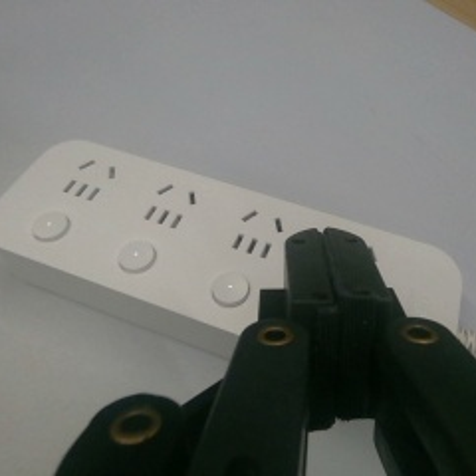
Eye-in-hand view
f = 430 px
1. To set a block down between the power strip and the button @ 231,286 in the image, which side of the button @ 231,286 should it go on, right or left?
left
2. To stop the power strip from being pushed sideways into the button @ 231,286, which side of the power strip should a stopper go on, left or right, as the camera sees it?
right
